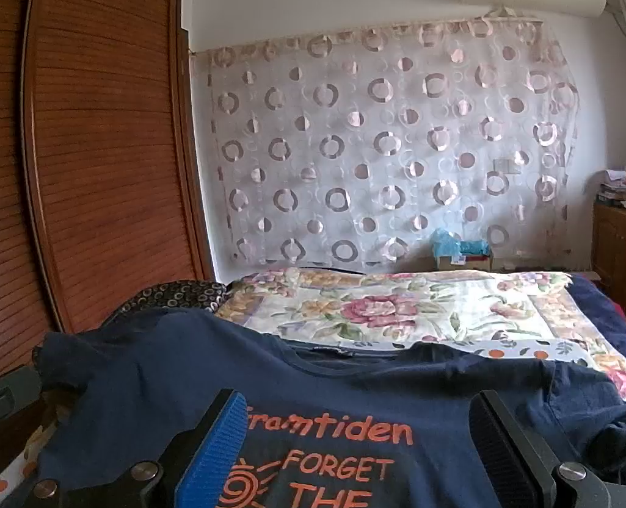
Question: Estimate how far from the lens pixel 346,114 is.
Answer: 6.9 feet

Question: how far away is pixel 367,108 from the camera in this shot
Answer: 6.8 feet

Question: Find which of pixel 405,22 and pixel 109,383 lies farther from the camera.
Answer: pixel 405,22

